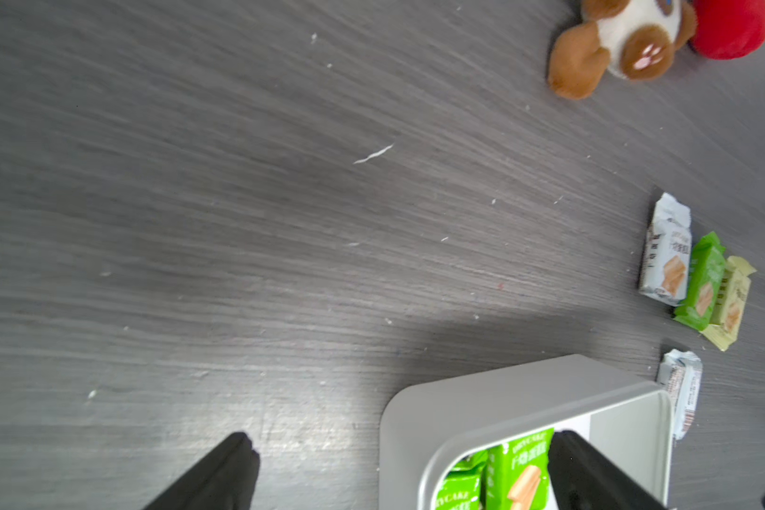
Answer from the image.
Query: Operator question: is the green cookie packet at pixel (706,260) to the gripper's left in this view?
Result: no
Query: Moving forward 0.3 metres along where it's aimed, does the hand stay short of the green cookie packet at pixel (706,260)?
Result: no
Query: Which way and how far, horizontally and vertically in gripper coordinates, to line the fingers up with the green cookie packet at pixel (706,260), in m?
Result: 0.287 right; 0.031 down
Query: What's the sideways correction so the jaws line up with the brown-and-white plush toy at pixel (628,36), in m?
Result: 0.150 right
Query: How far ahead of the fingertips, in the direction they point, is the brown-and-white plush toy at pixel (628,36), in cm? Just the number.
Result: 17.9
